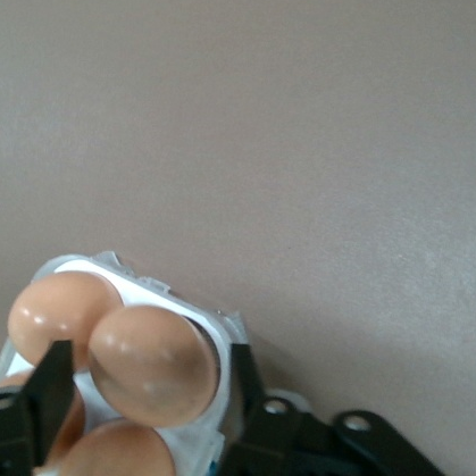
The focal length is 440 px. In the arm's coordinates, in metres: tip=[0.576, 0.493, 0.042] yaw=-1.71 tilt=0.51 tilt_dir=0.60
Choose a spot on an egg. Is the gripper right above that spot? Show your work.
Egg: at (152, 360)
Going straight down, the gripper lands at: (153, 365)
Error right in the image ≈ 0.009 m
Error up in the image ≈ 0.003 m
Image right, in the arm's axes = (cos(yaw), sin(yaw)) = (cos(-1.71), sin(-1.71)) = (-0.139, -0.990)
Image up, in the arm's axes = (-sin(yaw), cos(yaw)) = (0.990, -0.139)
Move = error right × image right + error up × image up = 0.009 × (-0.139, -0.990) + 0.003 × (0.990, -0.139) = (0.002, -0.009) m
New position = tip + move = (0.576, 0.493) + (0.002, -0.009) = (0.578, 0.484) m
Distance to move = √(0.002² + (-0.009)²) = 0.009 m
Lined up (within 0.02 m)? 0.009 < 0.02, so yes
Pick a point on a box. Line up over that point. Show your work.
Box: at (157, 290)
Going straight down, the gripper lands at: (153, 365)
Error right in the image ≈ -0.006 m
Error up in the image ≈ 0.028 m
Image right, in the arm's axes = (cos(yaw), sin(yaw)) = (cos(-1.71), sin(-1.71)) = (-0.139, -0.990)
Image up, in the arm's axes = (-sin(yaw), cos(yaw)) = (0.990, -0.139)
Move = error right × image right + error up × image up = -0.006 × (-0.139, -0.990) + 0.028 × (0.990, -0.139) = (0.029, 0.002) m
New position = tip + move = (0.576, 0.493) + (0.029, 0.002) = (0.605, 0.495) m
Distance to move = √(0.029² + 0.002²) = 0.029 m
Lined up before moving (within 0.02 m)? 0.029 ≥ 0.02, so no
